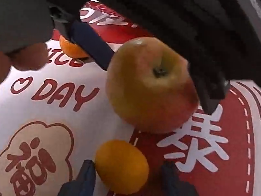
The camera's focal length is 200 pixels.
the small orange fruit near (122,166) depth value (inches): 4
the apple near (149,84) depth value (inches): 4
